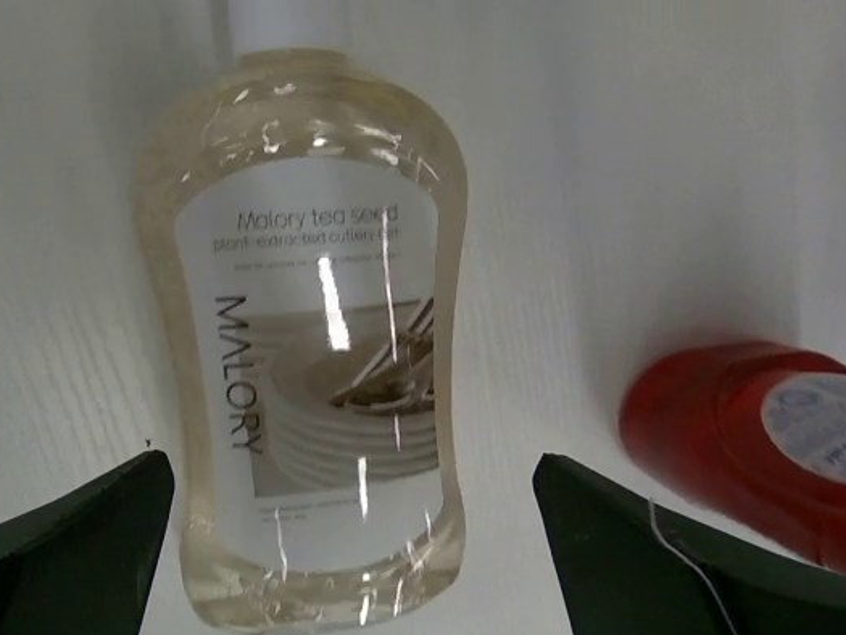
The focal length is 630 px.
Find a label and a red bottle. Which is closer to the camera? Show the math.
Label: pixel (308, 253), depth: about 15.6 cm
Red bottle: pixel (759, 427), depth: about 19.0 cm
Depths: 15.6 < 19.0
Closer to the camera: label
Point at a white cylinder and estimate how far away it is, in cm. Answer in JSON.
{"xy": [261, 24], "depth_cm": 15.5}
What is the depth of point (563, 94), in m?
0.206
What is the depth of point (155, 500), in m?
0.137
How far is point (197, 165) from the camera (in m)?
0.151
